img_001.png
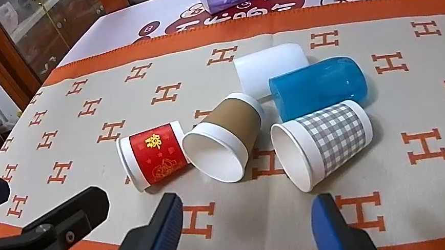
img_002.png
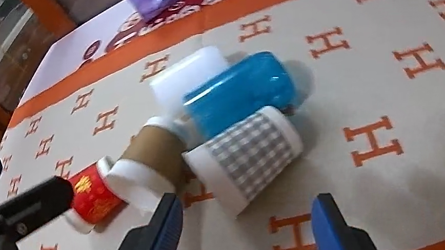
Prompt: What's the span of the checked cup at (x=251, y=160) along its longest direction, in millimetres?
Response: 88mm

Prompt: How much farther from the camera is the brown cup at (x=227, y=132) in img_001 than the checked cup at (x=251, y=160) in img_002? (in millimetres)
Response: 68mm

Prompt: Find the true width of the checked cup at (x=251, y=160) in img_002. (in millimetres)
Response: 58mm

